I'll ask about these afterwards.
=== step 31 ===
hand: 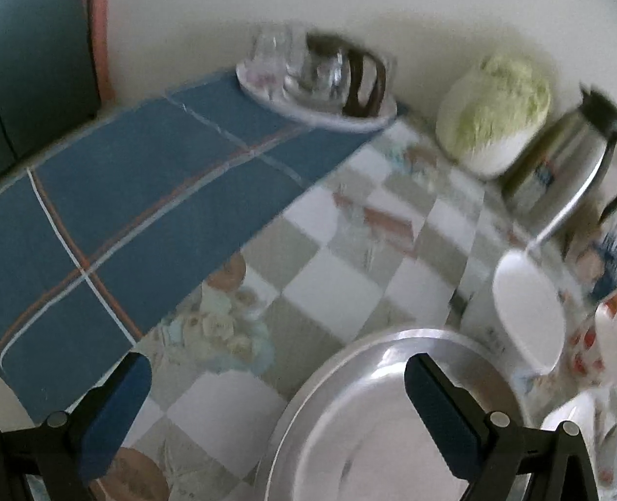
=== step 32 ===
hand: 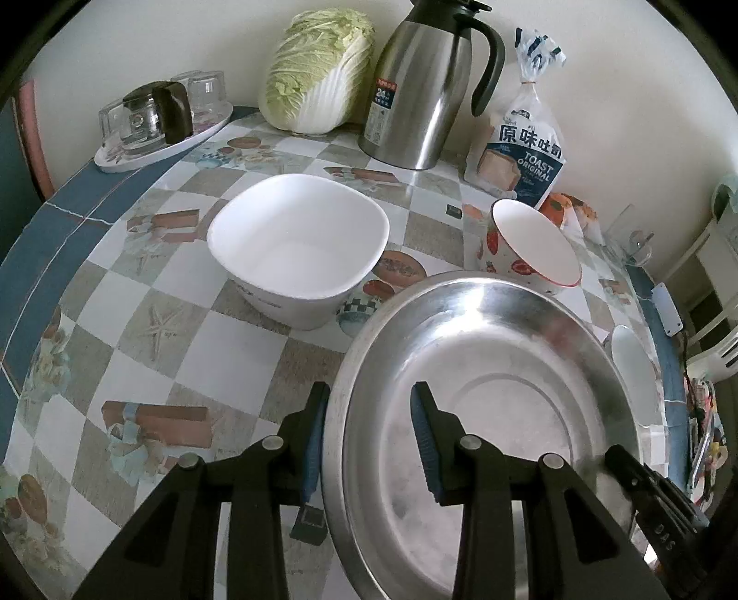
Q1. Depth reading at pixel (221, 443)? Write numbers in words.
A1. fifteen centimetres

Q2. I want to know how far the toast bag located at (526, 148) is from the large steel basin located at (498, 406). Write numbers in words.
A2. thirty-four centimetres

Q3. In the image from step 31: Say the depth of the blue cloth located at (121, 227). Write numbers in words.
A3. twenty-two centimetres

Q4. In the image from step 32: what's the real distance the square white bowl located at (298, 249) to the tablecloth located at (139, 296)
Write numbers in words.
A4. fifteen centimetres

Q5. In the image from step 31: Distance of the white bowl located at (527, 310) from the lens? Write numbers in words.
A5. twenty-five centimetres

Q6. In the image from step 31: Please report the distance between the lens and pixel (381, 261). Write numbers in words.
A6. twenty-seven centimetres

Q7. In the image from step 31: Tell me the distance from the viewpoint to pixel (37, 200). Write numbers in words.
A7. twenty-one centimetres

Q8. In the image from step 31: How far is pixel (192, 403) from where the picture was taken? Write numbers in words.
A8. sixteen centimetres

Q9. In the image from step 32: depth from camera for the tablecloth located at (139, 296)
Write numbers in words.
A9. eighteen centimetres

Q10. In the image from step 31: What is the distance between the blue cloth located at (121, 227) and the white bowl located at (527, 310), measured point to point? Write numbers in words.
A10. forty centimetres

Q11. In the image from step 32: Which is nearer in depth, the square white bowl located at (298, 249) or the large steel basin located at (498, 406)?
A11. the large steel basin

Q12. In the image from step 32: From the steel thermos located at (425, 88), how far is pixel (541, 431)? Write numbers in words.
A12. thirty-eight centimetres

